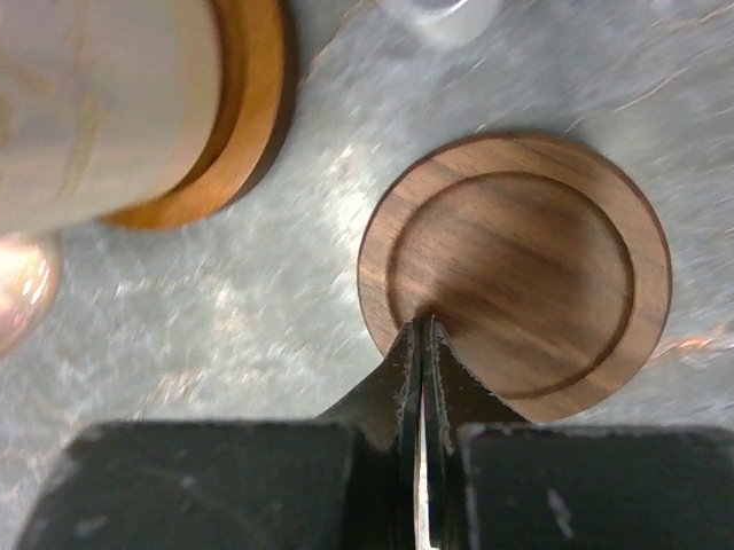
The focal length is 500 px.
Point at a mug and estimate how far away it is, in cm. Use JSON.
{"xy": [85, 77], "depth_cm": 9.5}
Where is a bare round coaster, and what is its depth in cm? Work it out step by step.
Position in the image: (514, 245)
Endpoints: (379, 203), (660, 329)
Span in pixels = √((660 - 379)² + (329 - 203)²) = 308 px
Real span ≈ 8.5 cm
Depth = focal length · real span / span in pixels = 500 · 8.5 / 308 = 13.8 cm
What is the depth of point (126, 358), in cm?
18.8
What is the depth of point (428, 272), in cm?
14.5
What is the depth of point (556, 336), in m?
0.14
